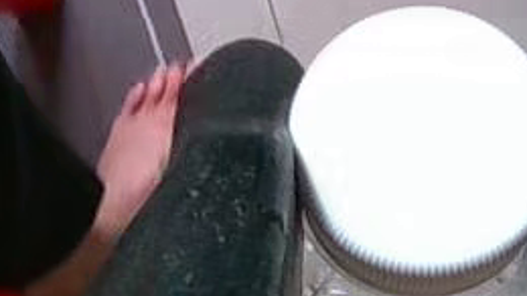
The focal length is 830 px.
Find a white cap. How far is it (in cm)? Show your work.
Pixel: (426, 130)
Edge pixels: (403, 8), (459, 288)
Span in the image = sqrt((459 - 403)^2 + (288 - 8)^2) = 286 px
Actual span ≈ 2.9 cm
Distance from the camera = focal length * actual span / span in the image = 830 * 2.9 / 286 = 8.4 cm
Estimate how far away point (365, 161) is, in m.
0.079
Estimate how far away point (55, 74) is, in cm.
73.7
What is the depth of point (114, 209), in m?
0.529
